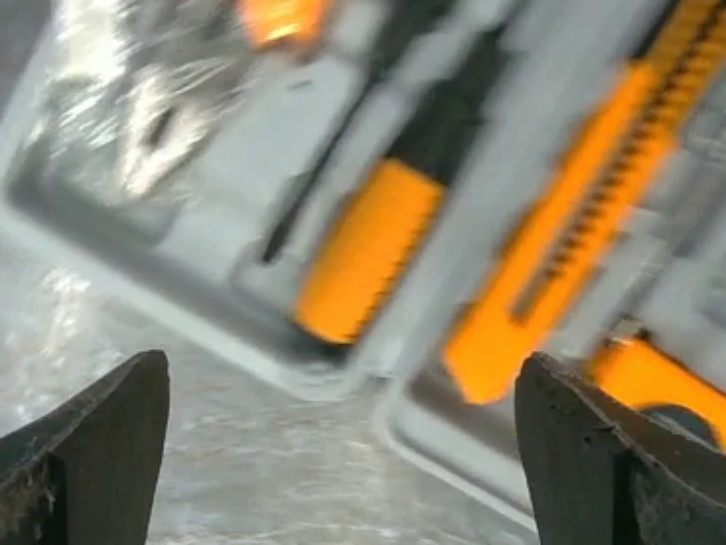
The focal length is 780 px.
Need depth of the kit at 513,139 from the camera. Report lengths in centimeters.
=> 21.0cm
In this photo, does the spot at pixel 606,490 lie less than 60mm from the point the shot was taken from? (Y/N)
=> N
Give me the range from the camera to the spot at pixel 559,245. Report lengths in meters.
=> 0.218m
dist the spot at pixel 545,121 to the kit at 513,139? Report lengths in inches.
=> 0.4in
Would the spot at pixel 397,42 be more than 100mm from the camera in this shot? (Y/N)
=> Y
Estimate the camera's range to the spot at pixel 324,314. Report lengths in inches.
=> 8.6in
